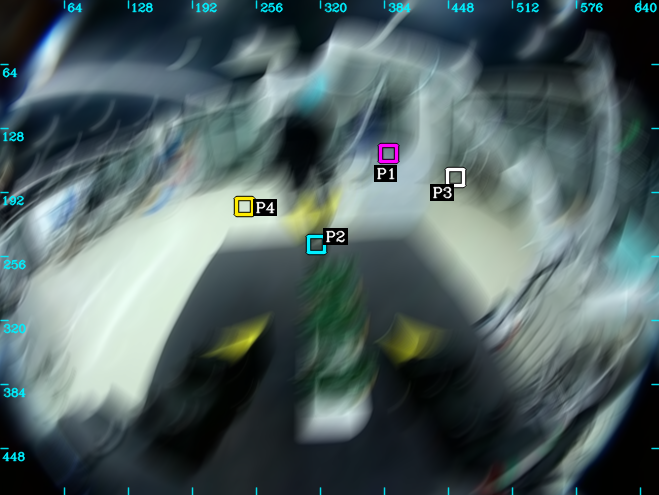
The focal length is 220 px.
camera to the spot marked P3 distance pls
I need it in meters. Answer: ~4.84 metres
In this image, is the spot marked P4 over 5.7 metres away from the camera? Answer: nope
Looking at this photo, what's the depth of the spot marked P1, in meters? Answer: ~2.74 metres
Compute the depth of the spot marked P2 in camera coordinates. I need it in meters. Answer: ~0.29 metres
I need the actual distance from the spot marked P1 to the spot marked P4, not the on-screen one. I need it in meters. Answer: ~2.44 metres
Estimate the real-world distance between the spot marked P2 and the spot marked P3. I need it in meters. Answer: ~5.96 metres
